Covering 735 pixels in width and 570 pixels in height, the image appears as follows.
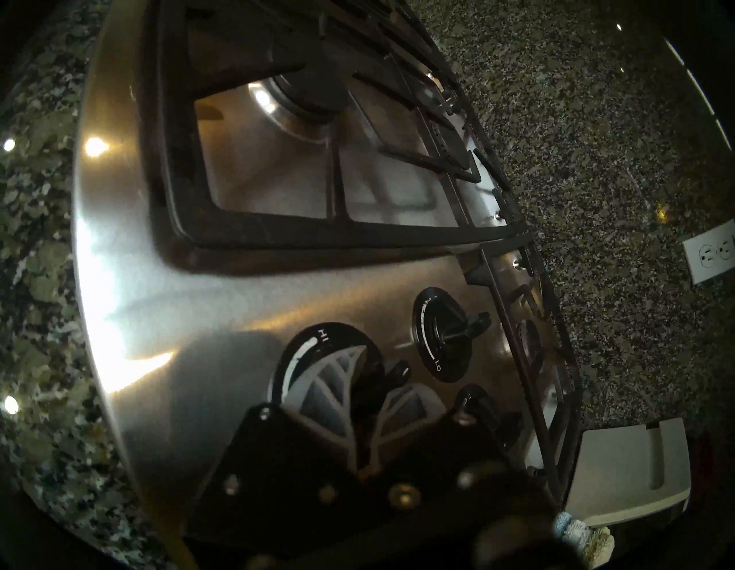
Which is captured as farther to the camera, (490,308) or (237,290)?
(490,308)

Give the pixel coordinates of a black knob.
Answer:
[398, 370]

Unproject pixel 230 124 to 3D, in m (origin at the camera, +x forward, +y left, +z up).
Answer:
(0.159, 0.081, 0.096)

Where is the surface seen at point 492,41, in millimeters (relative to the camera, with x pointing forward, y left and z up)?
(445, -247, 457)

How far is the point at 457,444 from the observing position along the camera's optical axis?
0.07 metres

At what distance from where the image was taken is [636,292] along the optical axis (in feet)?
1.21

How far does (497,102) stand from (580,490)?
654mm

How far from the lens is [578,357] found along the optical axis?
17.62 inches

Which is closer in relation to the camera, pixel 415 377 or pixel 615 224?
pixel 415 377

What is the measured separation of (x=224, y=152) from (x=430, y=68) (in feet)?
1.27

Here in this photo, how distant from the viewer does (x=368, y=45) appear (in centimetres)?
25.2

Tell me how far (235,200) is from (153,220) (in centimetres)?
5.4

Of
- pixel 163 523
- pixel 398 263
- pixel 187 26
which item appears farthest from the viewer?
pixel 398 263

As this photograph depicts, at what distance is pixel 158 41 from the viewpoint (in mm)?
90

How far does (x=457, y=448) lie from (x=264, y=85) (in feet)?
0.76

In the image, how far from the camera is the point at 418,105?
10.31 inches

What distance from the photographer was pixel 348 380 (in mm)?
94

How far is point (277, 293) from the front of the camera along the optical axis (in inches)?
4.88
